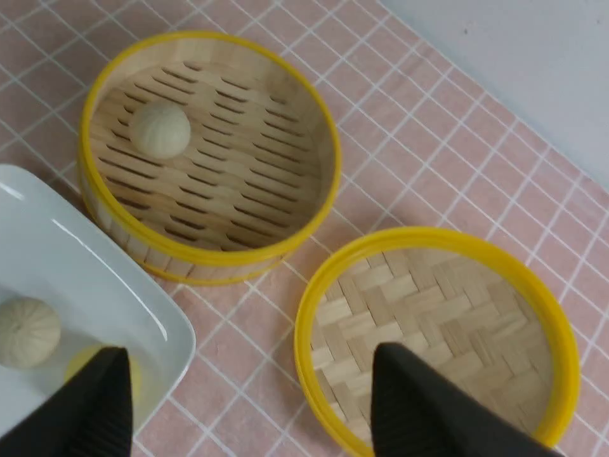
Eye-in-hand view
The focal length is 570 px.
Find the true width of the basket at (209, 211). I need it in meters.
Around 0.216 m, I'd say.
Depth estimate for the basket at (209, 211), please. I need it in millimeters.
About 494 mm.
